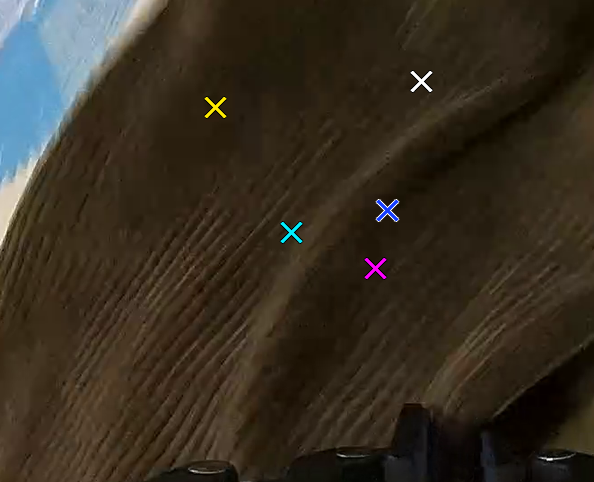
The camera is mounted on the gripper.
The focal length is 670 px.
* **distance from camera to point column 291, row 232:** 188 mm
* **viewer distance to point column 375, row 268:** 170 mm
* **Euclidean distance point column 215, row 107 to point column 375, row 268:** 78 mm
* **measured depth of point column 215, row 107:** 209 mm
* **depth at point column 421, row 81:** 179 mm
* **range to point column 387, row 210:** 171 mm
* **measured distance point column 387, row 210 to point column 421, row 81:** 38 mm
